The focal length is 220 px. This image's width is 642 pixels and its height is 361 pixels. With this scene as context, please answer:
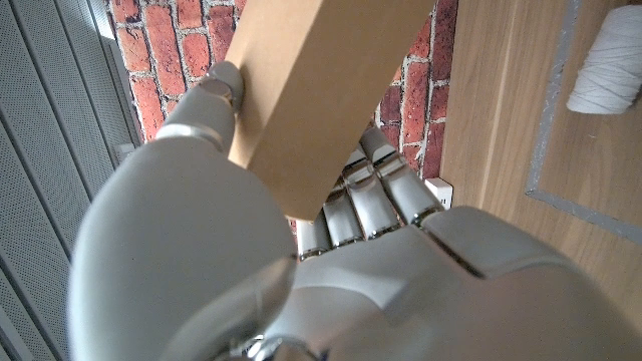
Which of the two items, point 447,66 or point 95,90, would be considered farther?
point 95,90

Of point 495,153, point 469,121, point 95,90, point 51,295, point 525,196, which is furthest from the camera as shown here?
point 95,90

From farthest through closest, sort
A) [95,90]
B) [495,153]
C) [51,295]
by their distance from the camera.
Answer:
[95,90] > [51,295] > [495,153]

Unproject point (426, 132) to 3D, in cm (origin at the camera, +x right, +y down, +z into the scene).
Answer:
(31.6, -14.0, 63.6)

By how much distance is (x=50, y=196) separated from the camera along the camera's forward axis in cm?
95.9

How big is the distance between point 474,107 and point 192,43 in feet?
2.21

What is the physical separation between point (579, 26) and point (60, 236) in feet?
5.47

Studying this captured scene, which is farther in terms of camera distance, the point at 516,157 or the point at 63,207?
the point at 63,207

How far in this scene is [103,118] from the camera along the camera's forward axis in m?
1.26

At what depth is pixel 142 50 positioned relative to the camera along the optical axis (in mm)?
524

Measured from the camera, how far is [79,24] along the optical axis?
1176 mm

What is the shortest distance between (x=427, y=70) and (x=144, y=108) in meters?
0.72

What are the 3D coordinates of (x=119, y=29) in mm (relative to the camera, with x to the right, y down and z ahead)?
(-450, -330, 512)

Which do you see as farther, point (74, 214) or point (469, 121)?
point (74, 214)

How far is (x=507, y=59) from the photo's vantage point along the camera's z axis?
1.389 ft

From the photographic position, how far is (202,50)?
1.755 ft

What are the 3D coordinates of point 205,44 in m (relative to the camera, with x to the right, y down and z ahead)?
(-0.265, -0.311, 0.533)

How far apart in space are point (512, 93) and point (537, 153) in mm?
115

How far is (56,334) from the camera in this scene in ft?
2.94

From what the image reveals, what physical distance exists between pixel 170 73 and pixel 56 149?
947 millimetres

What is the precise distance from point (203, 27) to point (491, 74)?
0.64 metres

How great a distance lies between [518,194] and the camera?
1.383ft

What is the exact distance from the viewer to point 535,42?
370mm
